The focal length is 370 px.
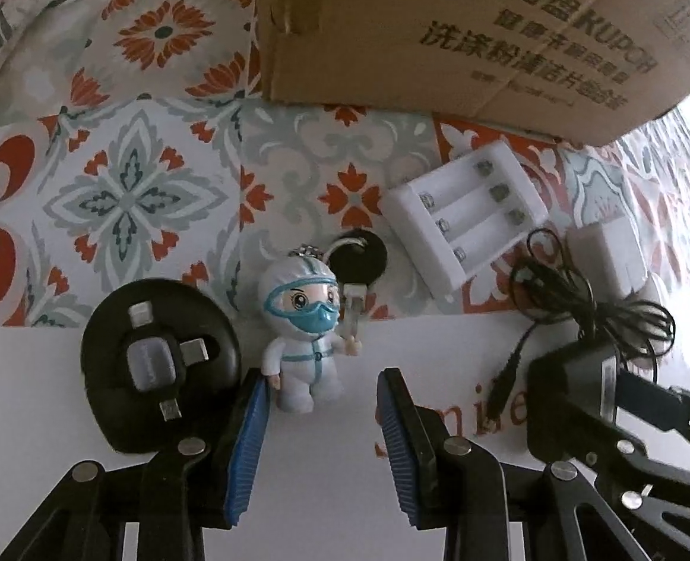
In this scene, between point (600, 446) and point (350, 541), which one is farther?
point (350, 541)

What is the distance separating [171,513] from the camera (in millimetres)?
52

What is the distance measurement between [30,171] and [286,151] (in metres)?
0.12

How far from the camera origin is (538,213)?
0.508 ft

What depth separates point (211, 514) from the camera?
0.191ft

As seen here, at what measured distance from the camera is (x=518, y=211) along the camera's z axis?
156mm

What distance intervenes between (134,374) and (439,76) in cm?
15.5

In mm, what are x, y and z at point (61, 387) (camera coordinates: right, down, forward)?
(-108, 41, 104)

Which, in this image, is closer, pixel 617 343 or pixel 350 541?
pixel 350 541

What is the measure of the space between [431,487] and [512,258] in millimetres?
128

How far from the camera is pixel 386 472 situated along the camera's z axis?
132mm

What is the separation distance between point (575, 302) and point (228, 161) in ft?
0.55

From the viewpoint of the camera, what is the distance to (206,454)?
7.1 cm

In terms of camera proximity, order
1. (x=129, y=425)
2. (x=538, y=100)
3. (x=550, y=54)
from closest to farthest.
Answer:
1. (x=129, y=425)
2. (x=550, y=54)
3. (x=538, y=100)

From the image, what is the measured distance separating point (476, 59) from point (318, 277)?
0.346 ft

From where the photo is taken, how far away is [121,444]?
91mm

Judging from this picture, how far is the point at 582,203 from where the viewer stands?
19.2 cm

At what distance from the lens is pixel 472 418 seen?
0.15 meters

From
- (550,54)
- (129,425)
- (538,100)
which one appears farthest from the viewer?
(538,100)

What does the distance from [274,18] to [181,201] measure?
0.252ft

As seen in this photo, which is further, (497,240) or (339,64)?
(497,240)

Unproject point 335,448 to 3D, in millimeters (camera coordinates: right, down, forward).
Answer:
(-3, 64, 129)

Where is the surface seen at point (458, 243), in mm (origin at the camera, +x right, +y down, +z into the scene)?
(48, -15, 148)
